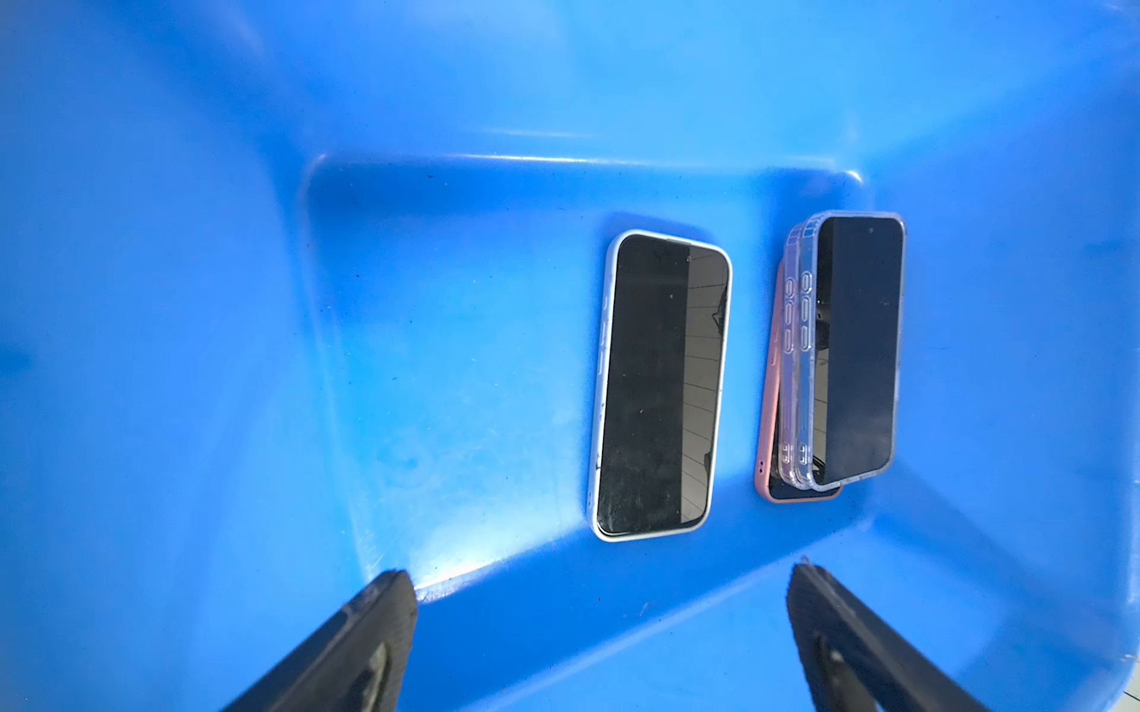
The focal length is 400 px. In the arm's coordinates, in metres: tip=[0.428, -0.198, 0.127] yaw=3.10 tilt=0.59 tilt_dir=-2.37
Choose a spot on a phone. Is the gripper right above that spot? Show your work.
Phone: pixel (667, 298)
Where the gripper would land: (492, 456)
Error right in the image ~ 0.092 m
Error up in the image ~ 0.073 m
Image right, in the arm's axes = (cos(yaw), sin(yaw)) = (cos(3.10), sin(3.10)) = (-0.999, 0.042)
Image up, in the arm's axes = (-sin(yaw), cos(yaw)) = (-0.042, -0.999)
Move = error right * image right + error up * image up = 0.092 * (-0.999, 0.042) + 0.073 * (-0.042, -0.999) = (-0.095, -0.069) m
Target = tip + move = (0.428, -0.198) + (-0.095, -0.069) = (0.333, -0.267) m
Length of the move = sqrt((-0.095)**2 + (-0.069)**2) = 0.117 m
Lined up (within 0.02 m)? 0.117 >= 0.02, so no
